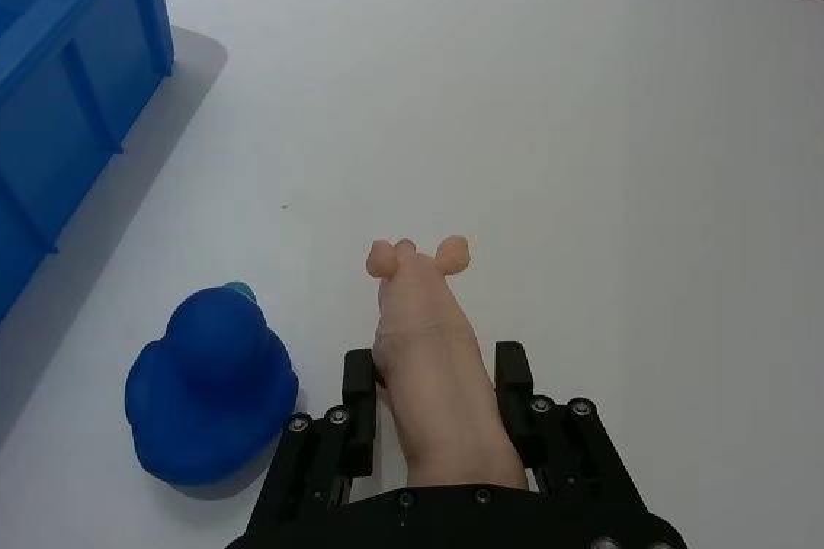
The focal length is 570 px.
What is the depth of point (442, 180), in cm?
25.2
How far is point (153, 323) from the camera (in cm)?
19.3
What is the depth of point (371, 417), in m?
0.150
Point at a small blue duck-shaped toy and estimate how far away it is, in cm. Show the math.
Pixel: (211, 389)
Opposite edges: (167, 328), (246, 462)
Size in pixels = sqrt((246 - 167)^2 + (462 - 328)^2) = 156 px
Physical size ≈ 4.3 cm
Distance = focal length * physical size / size in pixels = 570 * 4.3 / 156 = 15.7 cm
